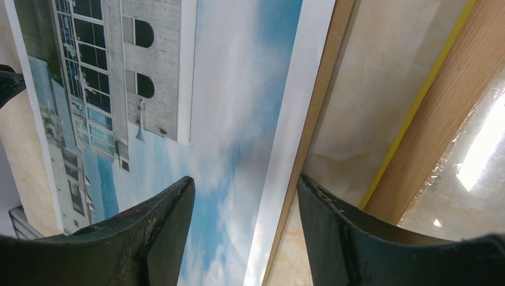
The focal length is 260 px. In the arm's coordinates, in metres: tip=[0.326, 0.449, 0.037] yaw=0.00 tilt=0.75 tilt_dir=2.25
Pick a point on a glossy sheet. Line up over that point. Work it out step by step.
Glossy sheet: pixel (455, 211)
Where the gripper would land: (257, 172)
Gap right in the image ≈ 0.101 m
Gap up in the image ≈ 0.001 m
Image right, in the arm's axes = (cos(yaw), sin(yaw)) = (cos(0.00), sin(0.00)) = (1.000, 0.000)
Image up, in the arm's axes = (-sin(yaw), cos(yaw)) = (0.000, 1.000)
Move = gap right × image right + gap up × image up = 0.101 × (1.000, 0.000) + 0.001 × (0.000, 1.000) = (0.101, 0.001) m
Goal = tip + move = (0.326, 0.449) + (0.101, 0.001) = (0.427, 0.450) m
Distance to move = √(0.101² + 0.001²) = 0.101 m
Lined up before the move (within 0.02 m)? 0.101 ≥ 0.02, so no
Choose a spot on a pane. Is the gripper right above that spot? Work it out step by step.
Pane: pixel (97, 98)
Where the gripper would land: (257, 172)
Gap right in the image ≈ -0.153 m
Gap up in the image ≈ 0.035 m
Image right, in the arm's axes = (cos(yaw), sin(yaw)) = (cos(0.00), sin(0.00)) = (1.000, 0.000)
Image up, in the arm's axes = (-sin(yaw), cos(yaw)) = (0.000, 1.000)
Move = gap right × image right + gap up × image up = -0.153 × (1.000, 0.000) + 0.035 × (0.000, 1.000) = (-0.153, 0.035) m
Goal = tip + move = (0.326, 0.449) + (-0.153, 0.035) = (0.173, 0.484) m
Distance to move = √((-0.153)² + 0.035²) = 0.157 m
Lined up (within 0.02 m)? 0.157 ≥ 0.02, so no
